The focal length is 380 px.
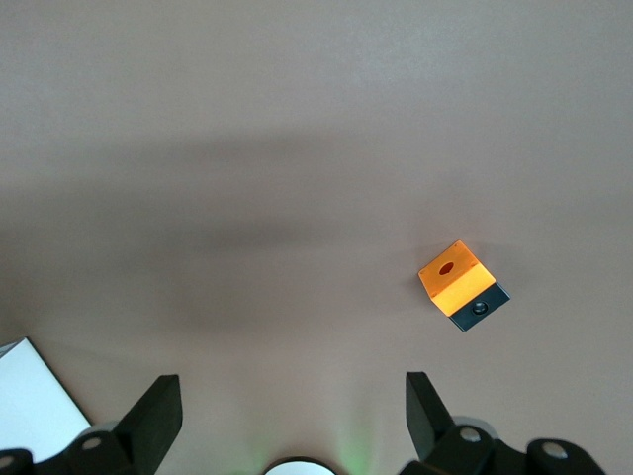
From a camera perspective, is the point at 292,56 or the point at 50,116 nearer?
the point at 292,56

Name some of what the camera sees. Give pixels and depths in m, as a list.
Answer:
- orange cube (460,283): 0.438 m

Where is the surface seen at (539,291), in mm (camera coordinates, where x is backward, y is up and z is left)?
(-520, -72, -302)

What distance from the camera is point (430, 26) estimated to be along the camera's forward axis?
41.1 cm

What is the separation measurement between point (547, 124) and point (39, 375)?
77.1 centimetres

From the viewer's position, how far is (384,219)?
490 millimetres

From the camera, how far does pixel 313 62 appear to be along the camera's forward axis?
42.7 cm

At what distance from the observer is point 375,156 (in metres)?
0.46

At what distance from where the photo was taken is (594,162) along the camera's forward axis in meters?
0.46

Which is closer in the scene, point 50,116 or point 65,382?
point 50,116

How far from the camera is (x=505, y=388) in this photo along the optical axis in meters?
0.58

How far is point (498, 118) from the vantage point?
0.44 metres

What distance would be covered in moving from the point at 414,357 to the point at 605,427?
0.34m

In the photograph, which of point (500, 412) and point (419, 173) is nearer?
point (419, 173)

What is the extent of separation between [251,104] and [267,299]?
0.845ft

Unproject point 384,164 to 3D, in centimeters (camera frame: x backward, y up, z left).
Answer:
(-46.6, 9.0, -7.9)

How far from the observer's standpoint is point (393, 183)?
1.553 ft

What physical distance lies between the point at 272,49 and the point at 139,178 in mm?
227
